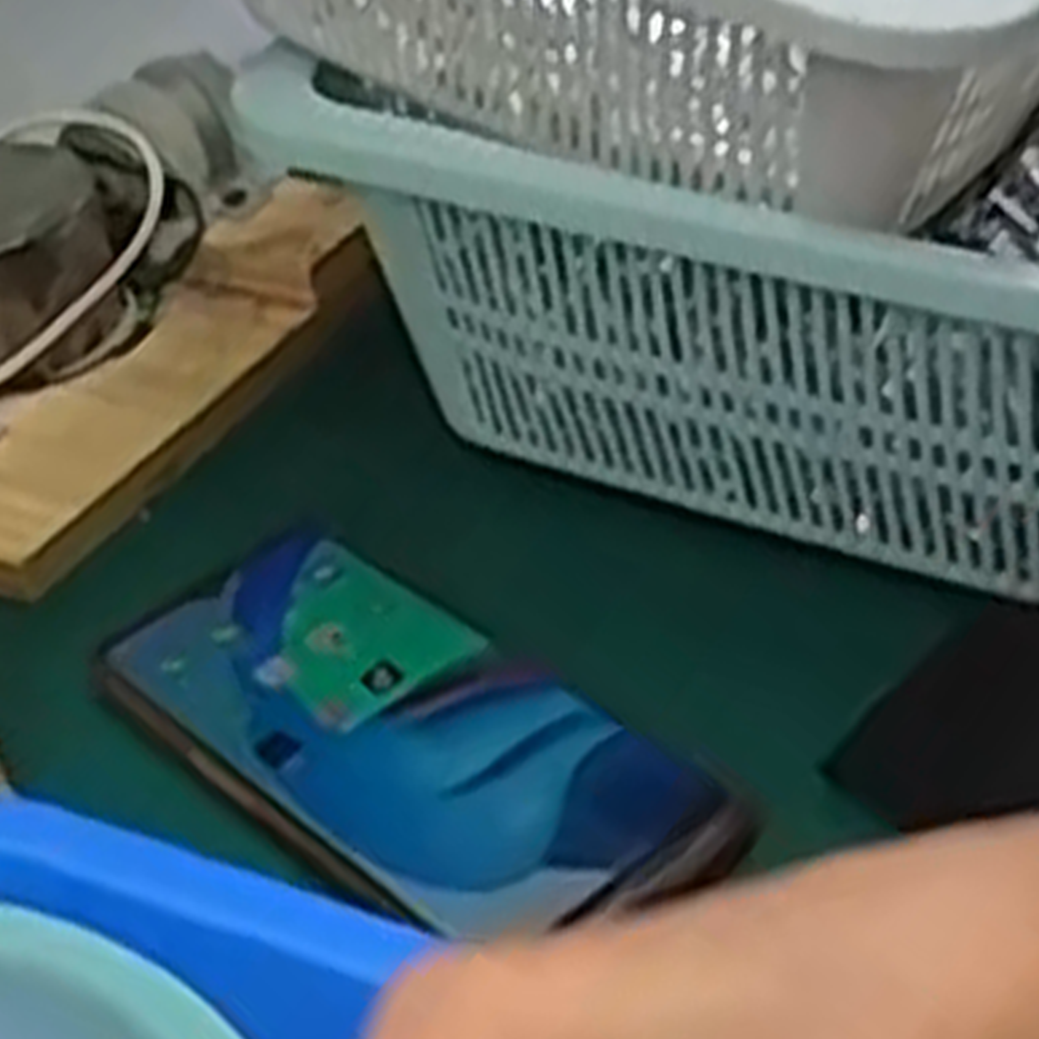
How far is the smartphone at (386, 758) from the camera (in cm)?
47.7
